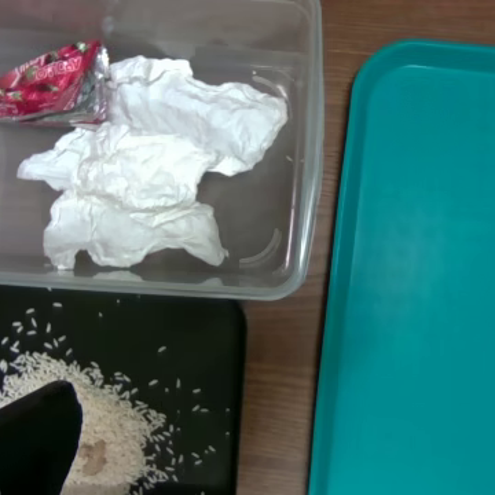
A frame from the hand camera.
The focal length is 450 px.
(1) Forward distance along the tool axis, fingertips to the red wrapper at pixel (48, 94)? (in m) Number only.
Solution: 0.263
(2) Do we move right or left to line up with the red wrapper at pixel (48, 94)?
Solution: left
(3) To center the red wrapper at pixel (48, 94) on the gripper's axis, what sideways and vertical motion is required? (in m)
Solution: 0.177 left, then 0.032 up
